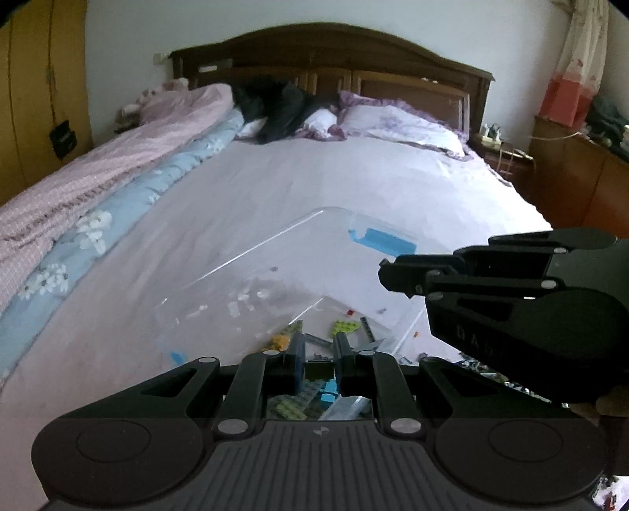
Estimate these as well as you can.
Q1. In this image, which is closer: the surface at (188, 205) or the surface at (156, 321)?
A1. the surface at (156, 321)

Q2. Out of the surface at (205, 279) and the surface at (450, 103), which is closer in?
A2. the surface at (205, 279)

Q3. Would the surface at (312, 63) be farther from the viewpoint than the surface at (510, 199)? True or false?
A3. true

